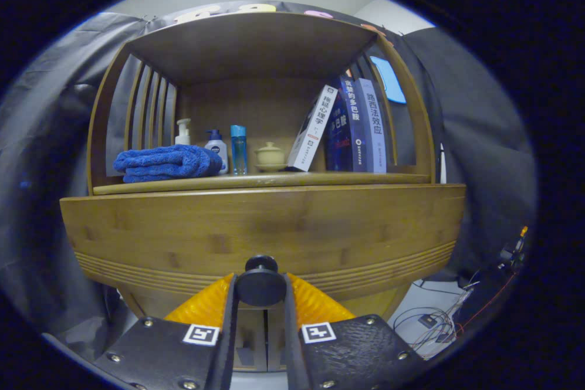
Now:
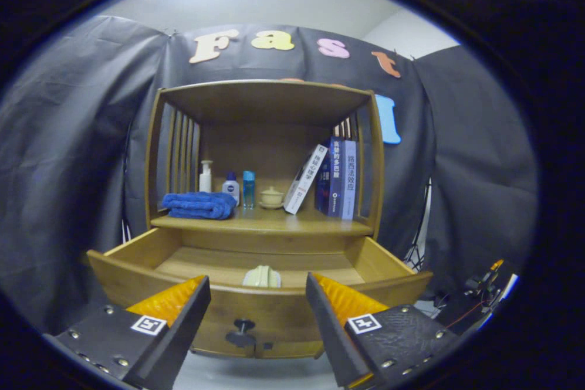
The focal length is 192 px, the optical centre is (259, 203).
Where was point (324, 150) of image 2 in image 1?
[333, 91]
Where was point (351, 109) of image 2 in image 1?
[358, 50]
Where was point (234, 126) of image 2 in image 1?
[217, 83]
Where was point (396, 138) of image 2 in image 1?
[403, 98]
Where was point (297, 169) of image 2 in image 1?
[300, 120]
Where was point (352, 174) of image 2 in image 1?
[377, 114]
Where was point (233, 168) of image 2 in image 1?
[218, 127]
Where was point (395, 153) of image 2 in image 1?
[404, 113]
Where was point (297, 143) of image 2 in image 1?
[297, 96]
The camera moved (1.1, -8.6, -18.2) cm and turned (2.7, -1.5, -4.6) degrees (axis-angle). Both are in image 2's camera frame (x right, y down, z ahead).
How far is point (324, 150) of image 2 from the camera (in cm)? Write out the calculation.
Match in image 1: (333, 91)
Lens distortion: too large to triangulate
Depth by eye ≈ 55.5 cm
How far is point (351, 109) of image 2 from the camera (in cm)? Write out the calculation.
Match in image 1: (358, 50)
Lens distortion: too large to triangulate
Depth by eye ≈ 45.9 cm
